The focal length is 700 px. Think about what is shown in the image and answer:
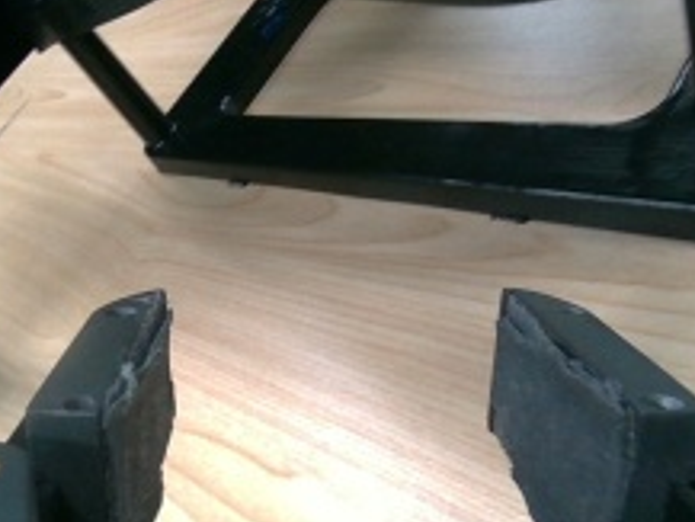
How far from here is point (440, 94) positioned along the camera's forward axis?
0.277 metres

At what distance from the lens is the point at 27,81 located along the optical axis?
531 mm

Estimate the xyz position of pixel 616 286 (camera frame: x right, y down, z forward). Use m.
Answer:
(0.070, 0.007, 0.192)

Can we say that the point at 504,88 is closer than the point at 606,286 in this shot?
No

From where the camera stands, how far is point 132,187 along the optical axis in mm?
349

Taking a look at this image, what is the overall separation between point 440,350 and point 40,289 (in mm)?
220

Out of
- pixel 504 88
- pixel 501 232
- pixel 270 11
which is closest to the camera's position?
pixel 501 232

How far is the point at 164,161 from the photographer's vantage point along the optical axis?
329 mm

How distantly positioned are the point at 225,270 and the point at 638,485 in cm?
21.4

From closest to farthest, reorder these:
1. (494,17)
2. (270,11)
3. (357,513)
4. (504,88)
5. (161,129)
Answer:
(357,513) → (504,88) → (494,17) → (161,129) → (270,11)

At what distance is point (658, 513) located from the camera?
75 mm

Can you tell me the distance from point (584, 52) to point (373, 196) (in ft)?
0.285

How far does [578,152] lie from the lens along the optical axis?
0.210 metres

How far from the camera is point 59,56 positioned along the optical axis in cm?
53.1

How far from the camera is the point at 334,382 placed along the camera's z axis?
0.214 meters

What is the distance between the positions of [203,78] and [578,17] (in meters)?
0.178

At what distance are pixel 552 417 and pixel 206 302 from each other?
0.195 meters

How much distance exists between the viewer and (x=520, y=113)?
24.9cm

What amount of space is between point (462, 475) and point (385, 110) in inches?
6.28

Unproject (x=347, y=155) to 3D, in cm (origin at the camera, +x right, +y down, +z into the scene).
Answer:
(-0.1, -3.9, 26.1)

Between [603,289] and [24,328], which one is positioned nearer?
[603,289]

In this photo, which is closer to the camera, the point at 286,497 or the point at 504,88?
the point at 286,497

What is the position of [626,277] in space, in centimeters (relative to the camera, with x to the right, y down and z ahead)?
(7.3, 0.5, 19.2)
